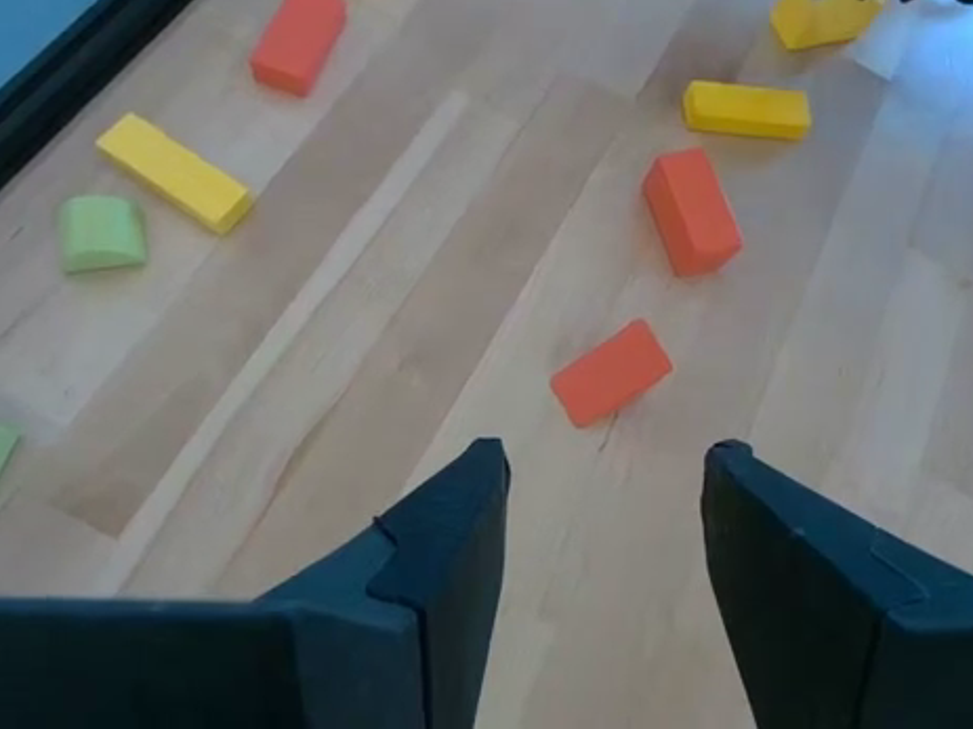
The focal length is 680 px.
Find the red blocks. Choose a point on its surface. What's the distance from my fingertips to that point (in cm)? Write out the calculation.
Where the fingertips would meet: at (603, 477), depth ≈ 11.0 cm
Red blocks: at (608, 372), depth ≈ 33.2 cm
Ahead = object depth - fingertip depth = 33.2 - 11.0 = 22.2 cm
Right of the fingertips ≈ 2.3 cm
Down from the fingertips ≈ -1.2 cm
Distance = sqrt(ahead^2 + right^2 + down^2) = sqrt(22.2^2 + 2.3^2 + (-1.2)^2) = 22.4 cm
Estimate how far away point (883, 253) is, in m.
0.414
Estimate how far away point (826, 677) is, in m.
0.066
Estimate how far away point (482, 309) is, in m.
0.351
